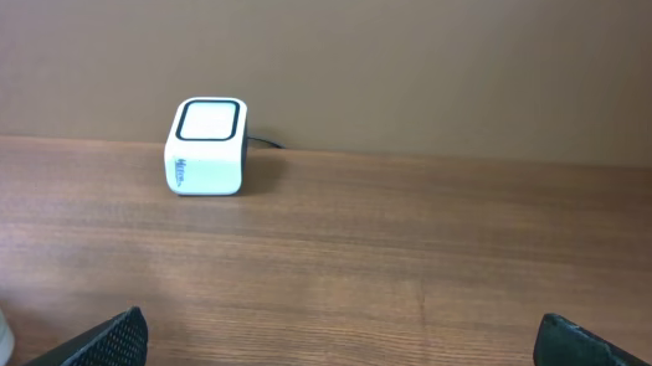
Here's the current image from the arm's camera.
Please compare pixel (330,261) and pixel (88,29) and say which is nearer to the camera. That's pixel (330,261).
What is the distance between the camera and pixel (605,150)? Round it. 61 centimeters.
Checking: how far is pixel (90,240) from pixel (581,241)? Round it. My estimate is 52 centimeters.
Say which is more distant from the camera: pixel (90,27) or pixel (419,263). Looks like pixel (90,27).
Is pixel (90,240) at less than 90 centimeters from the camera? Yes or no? Yes.
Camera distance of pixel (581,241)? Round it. Estimated at 43 centimeters.
